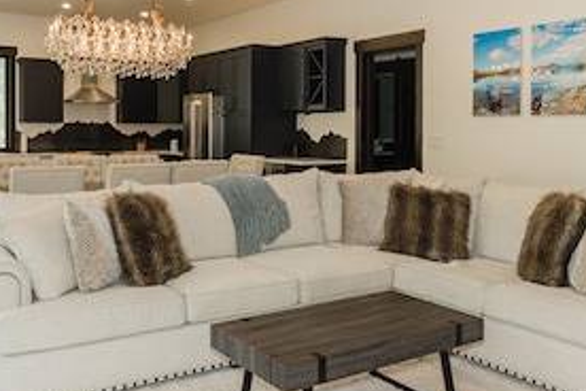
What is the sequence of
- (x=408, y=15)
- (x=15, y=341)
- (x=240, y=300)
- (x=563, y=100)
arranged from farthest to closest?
(x=408, y=15) > (x=563, y=100) > (x=240, y=300) > (x=15, y=341)

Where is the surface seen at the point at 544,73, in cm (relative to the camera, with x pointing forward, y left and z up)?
(555, -199, 97)

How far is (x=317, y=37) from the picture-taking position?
26.1 feet

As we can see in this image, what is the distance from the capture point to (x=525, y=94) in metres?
5.72

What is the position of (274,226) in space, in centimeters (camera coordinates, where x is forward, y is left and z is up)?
(447, 12, -20)

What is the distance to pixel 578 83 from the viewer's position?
533 cm

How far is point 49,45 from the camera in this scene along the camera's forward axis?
6.00 meters

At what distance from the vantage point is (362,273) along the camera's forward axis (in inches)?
160

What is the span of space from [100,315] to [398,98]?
4.75 metres

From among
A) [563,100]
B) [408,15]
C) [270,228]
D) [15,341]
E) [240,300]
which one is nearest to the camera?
[15,341]

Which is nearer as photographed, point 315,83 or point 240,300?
point 240,300

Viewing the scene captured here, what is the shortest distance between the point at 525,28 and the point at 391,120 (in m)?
1.89

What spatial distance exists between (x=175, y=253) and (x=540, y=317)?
6.14 feet

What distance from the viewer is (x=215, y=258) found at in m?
4.16

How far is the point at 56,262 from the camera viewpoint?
131 inches

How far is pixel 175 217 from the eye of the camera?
401 centimetres

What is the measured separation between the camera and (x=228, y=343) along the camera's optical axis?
2.86 m

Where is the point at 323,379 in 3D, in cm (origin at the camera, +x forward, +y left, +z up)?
(259, -11, -69)

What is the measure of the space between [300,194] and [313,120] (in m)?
3.68

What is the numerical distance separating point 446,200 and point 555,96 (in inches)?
68.7

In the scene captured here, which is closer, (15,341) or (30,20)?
(15,341)

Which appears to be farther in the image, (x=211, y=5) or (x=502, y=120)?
(x=211, y=5)

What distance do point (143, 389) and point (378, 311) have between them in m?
1.21
